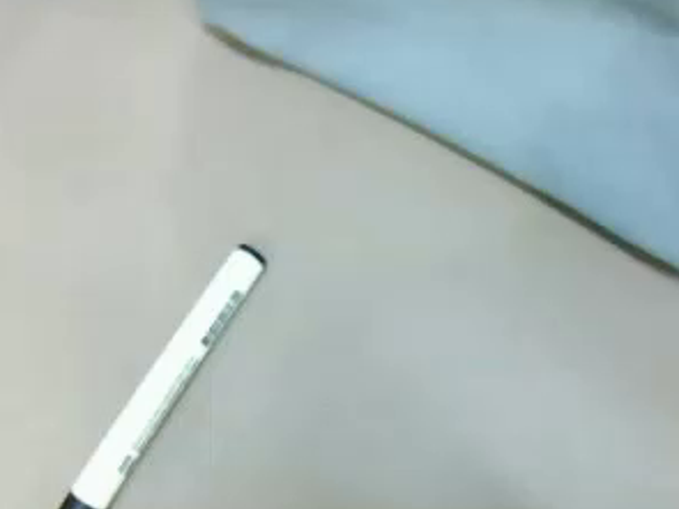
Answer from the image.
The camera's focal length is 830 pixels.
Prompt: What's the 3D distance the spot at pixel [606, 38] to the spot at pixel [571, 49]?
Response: 11 millimeters

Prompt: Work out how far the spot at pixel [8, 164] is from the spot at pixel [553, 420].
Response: 188 millimeters

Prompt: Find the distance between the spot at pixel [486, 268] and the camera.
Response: 254 millimeters

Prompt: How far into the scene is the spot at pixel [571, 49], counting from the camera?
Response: 209 millimeters

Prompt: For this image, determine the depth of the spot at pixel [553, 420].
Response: 244 millimeters

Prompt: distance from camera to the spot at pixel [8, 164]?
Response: 254 millimeters

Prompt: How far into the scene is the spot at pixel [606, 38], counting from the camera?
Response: 201 millimeters

